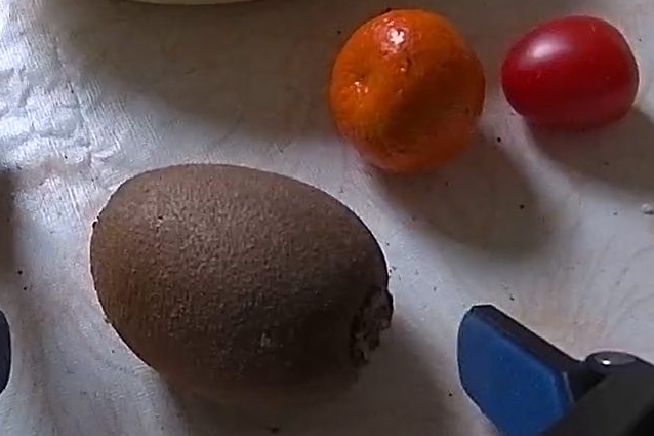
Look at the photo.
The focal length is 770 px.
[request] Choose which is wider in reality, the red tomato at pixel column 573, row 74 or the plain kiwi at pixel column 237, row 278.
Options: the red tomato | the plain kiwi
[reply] the plain kiwi
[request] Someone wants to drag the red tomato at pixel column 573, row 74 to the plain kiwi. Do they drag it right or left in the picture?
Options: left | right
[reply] left
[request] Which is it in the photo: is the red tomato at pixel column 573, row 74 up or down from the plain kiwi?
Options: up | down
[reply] up
